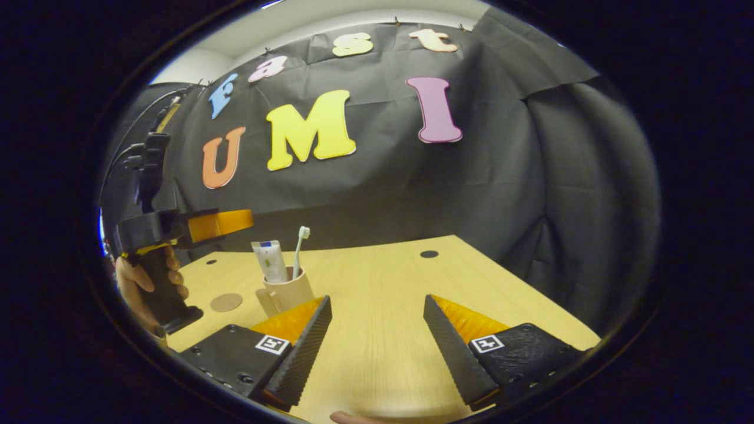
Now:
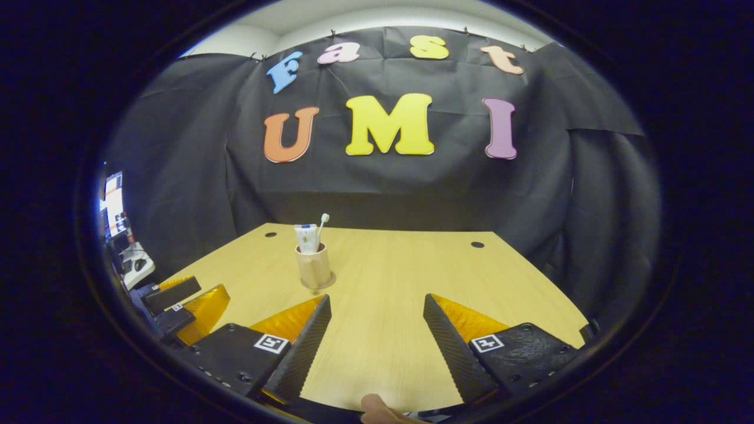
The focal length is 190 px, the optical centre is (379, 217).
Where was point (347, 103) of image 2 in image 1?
[267, 117]
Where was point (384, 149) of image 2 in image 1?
[303, 158]
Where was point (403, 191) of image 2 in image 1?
[329, 201]
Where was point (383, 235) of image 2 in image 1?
[314, 255]
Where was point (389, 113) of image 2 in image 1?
[305, 118]
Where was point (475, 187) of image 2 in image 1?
[415, 183]
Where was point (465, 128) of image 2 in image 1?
[391, 115]
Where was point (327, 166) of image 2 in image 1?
[253, 186]
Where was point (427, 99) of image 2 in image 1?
[345, 94]
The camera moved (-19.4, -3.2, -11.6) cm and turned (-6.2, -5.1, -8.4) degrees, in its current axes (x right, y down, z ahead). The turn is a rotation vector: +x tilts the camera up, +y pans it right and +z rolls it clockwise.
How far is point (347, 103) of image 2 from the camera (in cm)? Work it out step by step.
In image 1: (267, 117)
Lens distortion: too large to triangulate
Estimated depth ≈ 67.9 cm
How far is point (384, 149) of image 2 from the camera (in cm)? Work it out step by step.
In image 1: (303, 158)
Lens distortion: too large to triangulate
Estimated depth ≈ 71.8 cm
